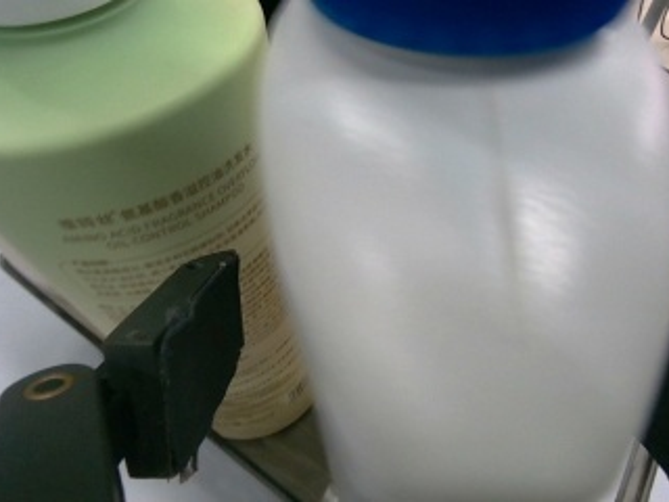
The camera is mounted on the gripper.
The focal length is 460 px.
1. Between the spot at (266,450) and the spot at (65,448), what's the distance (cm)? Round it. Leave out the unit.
18
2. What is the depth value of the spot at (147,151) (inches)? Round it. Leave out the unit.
4
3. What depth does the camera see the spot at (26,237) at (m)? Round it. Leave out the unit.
0.10
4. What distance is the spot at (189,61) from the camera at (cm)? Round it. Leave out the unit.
9
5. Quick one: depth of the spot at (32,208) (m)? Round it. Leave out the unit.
0.09
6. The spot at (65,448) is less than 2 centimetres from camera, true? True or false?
false
